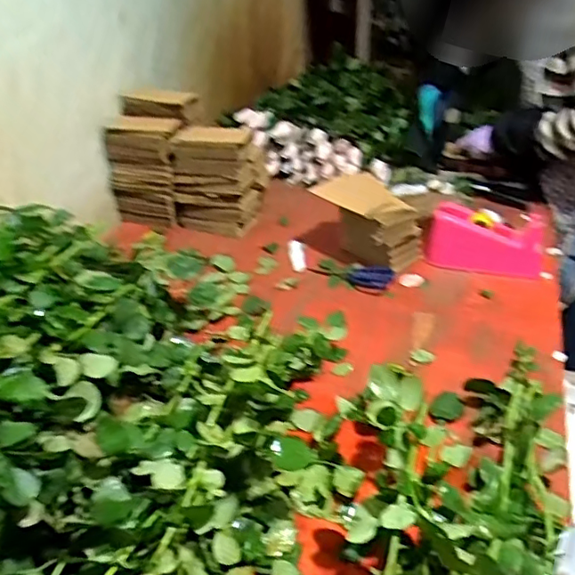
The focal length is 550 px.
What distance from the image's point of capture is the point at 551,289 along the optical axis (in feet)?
3.326

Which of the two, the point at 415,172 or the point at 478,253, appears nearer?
the point at 478,253

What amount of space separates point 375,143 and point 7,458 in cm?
119.3

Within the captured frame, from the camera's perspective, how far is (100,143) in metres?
1.182

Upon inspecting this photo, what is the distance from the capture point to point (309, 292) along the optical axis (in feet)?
3.361

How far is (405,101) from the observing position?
1.753 meters

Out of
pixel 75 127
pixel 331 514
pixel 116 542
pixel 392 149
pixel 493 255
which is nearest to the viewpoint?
pixel 116 542

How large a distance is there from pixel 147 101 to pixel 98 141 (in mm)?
136

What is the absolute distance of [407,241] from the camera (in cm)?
105.2

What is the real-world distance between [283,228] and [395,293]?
1.104 feet

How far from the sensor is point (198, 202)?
119.1 centimetres

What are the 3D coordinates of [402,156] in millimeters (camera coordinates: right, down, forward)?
(304, -346, 1458)

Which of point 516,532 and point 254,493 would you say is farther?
point 254,493

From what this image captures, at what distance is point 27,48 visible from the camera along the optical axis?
1.035 meters

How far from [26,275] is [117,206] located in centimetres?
59.2

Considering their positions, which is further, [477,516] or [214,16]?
[214,16]

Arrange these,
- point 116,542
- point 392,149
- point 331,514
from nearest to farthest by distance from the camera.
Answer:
point 116,542 → point 331,514 → point 392,149

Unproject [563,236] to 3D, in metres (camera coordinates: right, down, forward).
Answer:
(0.657, -0.122, 1.314)

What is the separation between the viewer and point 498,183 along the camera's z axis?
4.420 feet

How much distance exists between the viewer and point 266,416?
73.2 centimetres

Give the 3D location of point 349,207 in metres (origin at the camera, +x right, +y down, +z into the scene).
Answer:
(0.113, -0.145, 1.007)

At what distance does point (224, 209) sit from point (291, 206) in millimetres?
221

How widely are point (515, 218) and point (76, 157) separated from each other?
3.151ft
